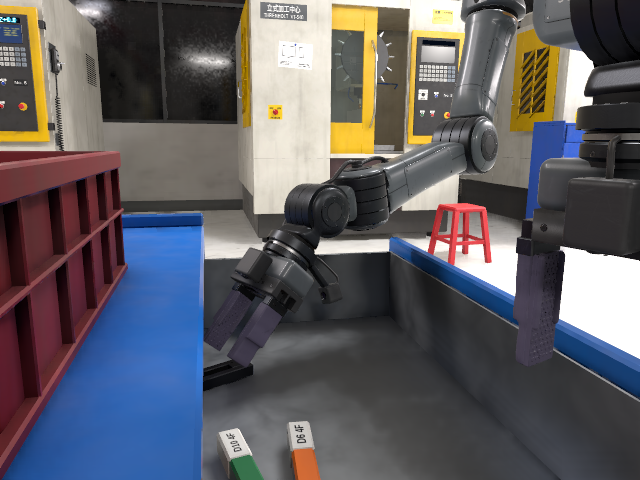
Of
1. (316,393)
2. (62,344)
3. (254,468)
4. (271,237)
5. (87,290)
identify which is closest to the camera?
(62,344)

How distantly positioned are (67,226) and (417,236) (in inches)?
195.95

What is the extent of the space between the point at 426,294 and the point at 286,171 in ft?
12.895

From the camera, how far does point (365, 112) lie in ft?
15.179

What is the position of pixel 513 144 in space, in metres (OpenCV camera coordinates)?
(2.258, -1.114, 5.869)

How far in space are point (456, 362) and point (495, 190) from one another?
20.111 ft

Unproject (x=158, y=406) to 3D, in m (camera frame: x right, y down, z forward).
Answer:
(-0.081, 0.083, 0.252)

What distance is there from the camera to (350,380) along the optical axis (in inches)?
24.15

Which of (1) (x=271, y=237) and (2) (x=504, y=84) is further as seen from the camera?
(2) (x=504, y=84)

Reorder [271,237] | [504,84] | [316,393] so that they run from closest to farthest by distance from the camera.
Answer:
[316,393] < [271,237] < [504,84]

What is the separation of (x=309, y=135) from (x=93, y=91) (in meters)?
2.742

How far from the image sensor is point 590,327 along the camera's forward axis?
264.9cm

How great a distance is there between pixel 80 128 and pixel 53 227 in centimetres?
525.5

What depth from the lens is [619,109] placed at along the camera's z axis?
0.245 m

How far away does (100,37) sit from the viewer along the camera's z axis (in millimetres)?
6388

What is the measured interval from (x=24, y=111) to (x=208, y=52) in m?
3.244

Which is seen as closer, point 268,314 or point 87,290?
point 87,290

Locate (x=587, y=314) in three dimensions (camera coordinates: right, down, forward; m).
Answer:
(1.516, 0.422, 2.850)

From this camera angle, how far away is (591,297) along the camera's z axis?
316.5cm

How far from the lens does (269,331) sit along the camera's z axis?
0.600 meters

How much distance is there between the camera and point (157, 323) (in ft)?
1.200

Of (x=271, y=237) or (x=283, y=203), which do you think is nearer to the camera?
(x=271, y=237)

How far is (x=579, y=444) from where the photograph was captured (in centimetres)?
41.0
